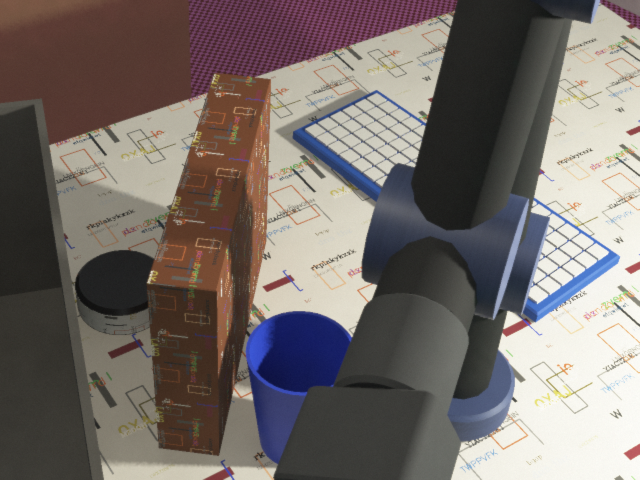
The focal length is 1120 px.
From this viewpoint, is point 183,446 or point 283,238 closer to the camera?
point 183,446

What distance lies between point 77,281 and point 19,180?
117mm

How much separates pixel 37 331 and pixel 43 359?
0.115ft

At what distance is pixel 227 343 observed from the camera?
911 mm

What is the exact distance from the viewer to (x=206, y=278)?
0.818 meters

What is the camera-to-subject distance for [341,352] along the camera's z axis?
916 mm

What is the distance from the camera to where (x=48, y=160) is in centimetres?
87.6

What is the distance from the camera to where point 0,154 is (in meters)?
0.951

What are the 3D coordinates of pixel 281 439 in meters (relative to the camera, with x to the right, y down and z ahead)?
(-0.031, 0.162, 0.911)

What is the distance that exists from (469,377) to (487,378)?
25 millimetres

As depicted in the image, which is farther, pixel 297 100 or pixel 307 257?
pixel 297 100

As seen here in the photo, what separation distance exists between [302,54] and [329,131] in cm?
182.3

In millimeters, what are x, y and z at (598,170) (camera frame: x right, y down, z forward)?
(311, -78, 1254)

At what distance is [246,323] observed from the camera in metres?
1.041

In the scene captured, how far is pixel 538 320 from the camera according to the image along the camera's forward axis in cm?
107.9

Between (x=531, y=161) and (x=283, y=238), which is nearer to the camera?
(x=531, y=161)

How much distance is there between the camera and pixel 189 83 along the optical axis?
95.84 inches

